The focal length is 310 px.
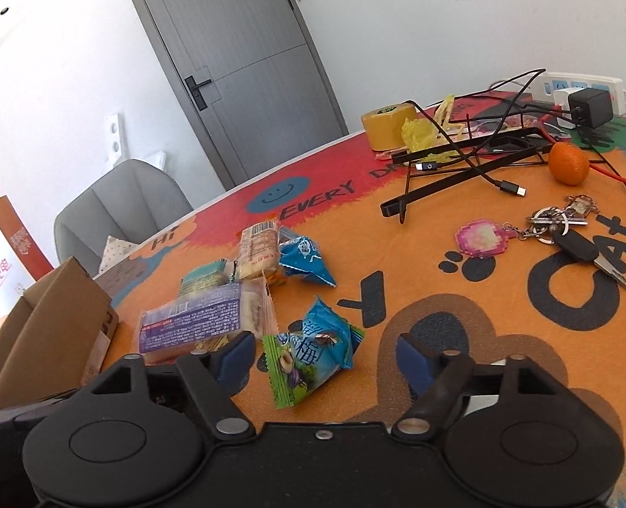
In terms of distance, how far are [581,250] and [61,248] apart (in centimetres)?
108.5

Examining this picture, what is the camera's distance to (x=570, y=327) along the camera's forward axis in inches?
4.75

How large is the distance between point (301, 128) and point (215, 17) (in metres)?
0.923

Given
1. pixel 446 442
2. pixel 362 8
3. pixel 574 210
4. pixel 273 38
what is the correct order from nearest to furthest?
pixel 446 442 → pixel 574 210 → pixel 362 8 → pixel 273 38

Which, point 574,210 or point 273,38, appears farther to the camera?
point 273,38

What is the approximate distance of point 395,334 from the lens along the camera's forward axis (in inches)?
6.74

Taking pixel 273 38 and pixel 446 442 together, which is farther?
pixel 273 38

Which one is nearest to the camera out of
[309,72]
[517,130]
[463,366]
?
[463,366]

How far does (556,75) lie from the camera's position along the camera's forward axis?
29.3cm

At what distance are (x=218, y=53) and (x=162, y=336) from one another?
181.8 cm

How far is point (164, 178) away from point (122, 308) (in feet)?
2.130

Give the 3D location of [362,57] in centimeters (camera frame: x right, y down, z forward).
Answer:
(20.8, -86.2, 114.1)

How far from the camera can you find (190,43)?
1390 mm

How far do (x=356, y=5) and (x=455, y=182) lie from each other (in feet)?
3.618

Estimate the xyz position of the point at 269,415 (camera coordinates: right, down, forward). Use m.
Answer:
(-0.025, 0.092, 0.158)

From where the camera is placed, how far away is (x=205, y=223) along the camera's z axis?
443 millimetres

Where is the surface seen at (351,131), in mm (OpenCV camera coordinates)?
(235, -781, 1839)

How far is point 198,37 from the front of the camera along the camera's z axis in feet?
4.542

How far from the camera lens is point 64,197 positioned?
1544 millimetres

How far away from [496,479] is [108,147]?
6.783 feet

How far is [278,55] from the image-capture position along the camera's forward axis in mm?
1564

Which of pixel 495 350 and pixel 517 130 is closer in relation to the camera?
pixel 495 350

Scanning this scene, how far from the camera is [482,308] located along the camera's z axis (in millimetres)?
159
